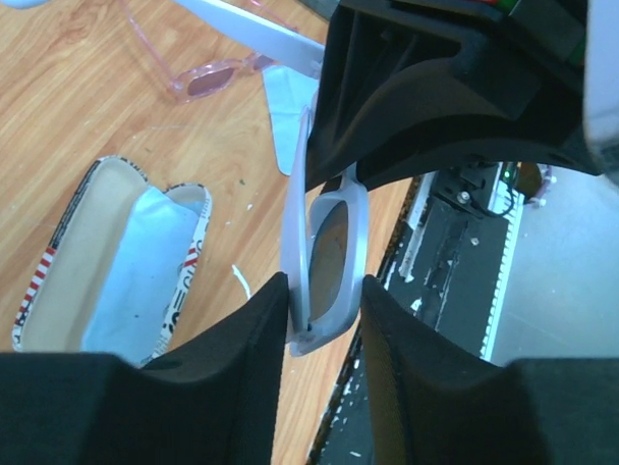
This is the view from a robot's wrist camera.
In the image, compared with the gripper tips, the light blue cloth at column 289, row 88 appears higher.
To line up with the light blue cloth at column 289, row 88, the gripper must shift left.
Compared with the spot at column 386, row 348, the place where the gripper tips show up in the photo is higher.
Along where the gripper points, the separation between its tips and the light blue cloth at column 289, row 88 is 13.2in.
